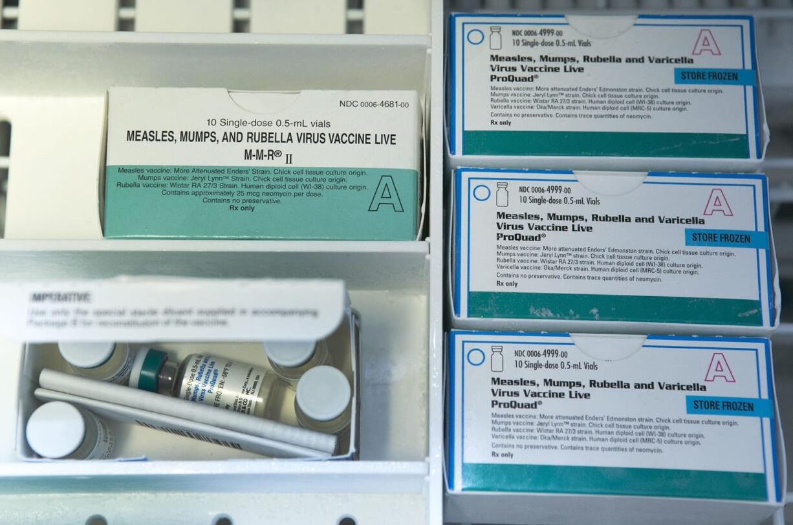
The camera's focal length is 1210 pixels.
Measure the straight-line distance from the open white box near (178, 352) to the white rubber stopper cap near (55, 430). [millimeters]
44mm
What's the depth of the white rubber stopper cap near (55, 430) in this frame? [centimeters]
29.3cm
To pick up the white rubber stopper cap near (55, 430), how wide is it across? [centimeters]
1.4cm
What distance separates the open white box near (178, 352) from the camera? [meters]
0.326m
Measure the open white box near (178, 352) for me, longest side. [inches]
3.5in
